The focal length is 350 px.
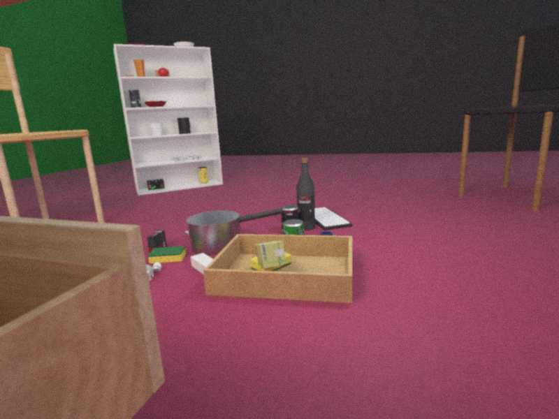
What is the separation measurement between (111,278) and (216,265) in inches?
32.40

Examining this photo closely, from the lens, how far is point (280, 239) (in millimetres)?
1194

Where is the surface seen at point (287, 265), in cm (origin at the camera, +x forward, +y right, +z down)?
(112.0, 2.6, 18.0)

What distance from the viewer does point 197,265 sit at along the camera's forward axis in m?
1.126

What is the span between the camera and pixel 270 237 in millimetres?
1199

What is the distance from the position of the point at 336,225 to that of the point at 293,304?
24.79 inches

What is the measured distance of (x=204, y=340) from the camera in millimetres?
766

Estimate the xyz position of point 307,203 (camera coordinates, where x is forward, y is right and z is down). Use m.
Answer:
(1.435, 0.117, -0.025)

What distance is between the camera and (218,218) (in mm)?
1415

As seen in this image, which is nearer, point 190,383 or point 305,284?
point 190,383

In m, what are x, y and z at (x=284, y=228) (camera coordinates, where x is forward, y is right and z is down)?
(1.209, 0.016, 0.067)

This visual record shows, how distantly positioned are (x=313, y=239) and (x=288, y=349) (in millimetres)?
496

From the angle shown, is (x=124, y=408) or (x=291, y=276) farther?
(x=291, y=276)

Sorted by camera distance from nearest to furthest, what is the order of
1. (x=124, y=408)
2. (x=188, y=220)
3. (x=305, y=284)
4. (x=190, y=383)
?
(x=124, y=408), (x=190, y=383), (x=305, y=284), (x=188, y=220)

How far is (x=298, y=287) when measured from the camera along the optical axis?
2.968 ft

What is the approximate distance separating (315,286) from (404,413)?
1.243 ft

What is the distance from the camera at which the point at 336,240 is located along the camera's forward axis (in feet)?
3.787

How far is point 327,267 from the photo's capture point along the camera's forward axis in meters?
1.090

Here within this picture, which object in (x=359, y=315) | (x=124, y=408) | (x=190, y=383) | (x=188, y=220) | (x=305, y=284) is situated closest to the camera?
(x=124, y=408)

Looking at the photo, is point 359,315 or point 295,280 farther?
point 295,280

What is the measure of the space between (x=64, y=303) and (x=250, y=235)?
1031mm

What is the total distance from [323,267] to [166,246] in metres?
0.633

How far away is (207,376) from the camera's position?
25.93 inches
